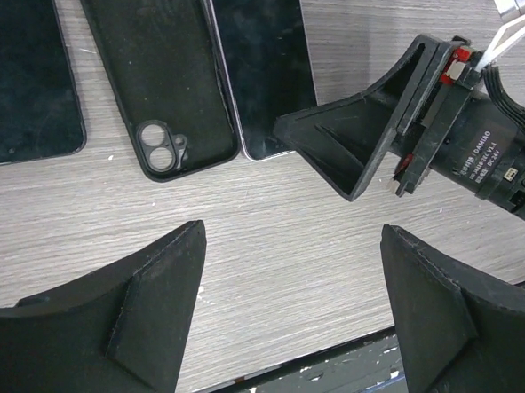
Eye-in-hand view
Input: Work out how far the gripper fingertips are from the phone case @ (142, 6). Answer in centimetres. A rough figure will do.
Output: About 20cm from the phone case @ (142, 6).
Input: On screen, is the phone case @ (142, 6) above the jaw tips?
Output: Yes.
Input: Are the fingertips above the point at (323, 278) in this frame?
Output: Yes.
